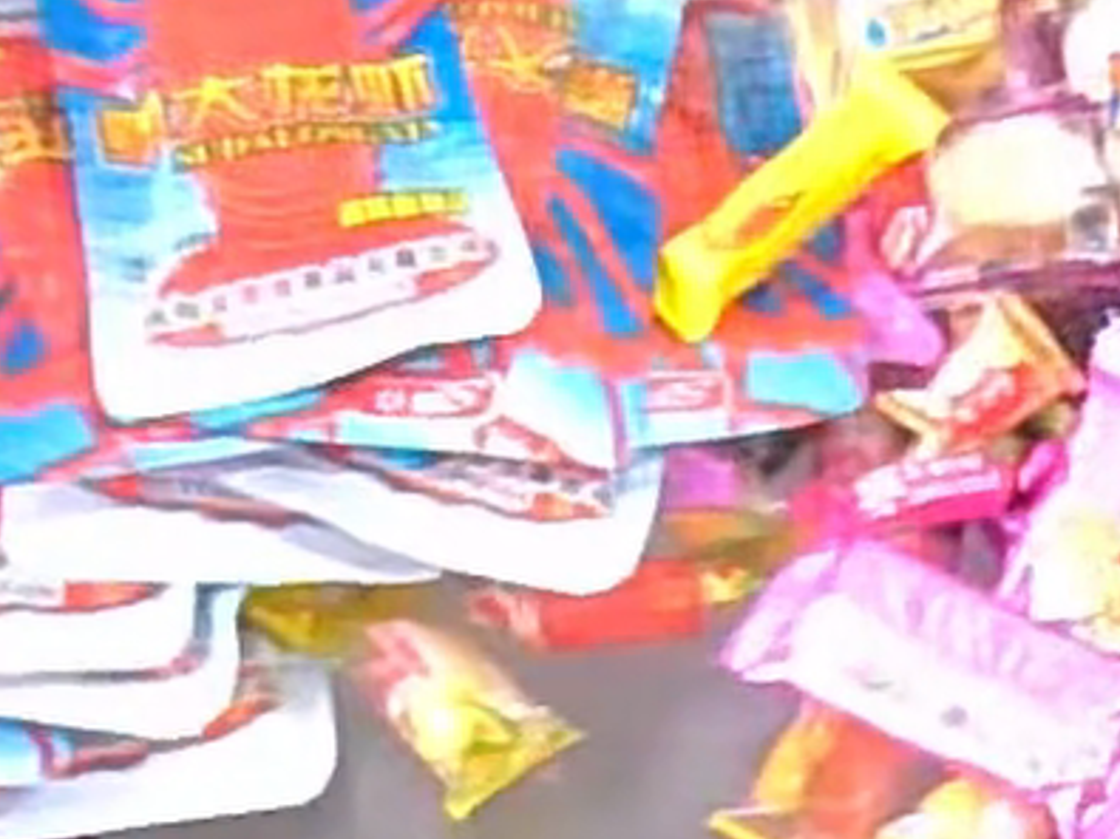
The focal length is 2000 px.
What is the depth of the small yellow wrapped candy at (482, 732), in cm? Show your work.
Endpoints: (388, 619), (506, 794)
Actual size ≈ 4.8 cm
Size in the image = √((506 - 388)² + (794 - 619)²) = 211 px
Depth = focal length · actual size / size in the image = 2000 · 4.8 / 211 = 45.5 cm
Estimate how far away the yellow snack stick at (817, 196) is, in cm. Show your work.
Endpoints: (664, 329), (915, 83)
Actual size ≈ 8.5 cm
Size in the image = √((915 - 664)² + (329 - 83)²) = 351 px
Depth = focal length · actual size / size in the image = 2000 · 8.5 / 351 = 48.4 cm
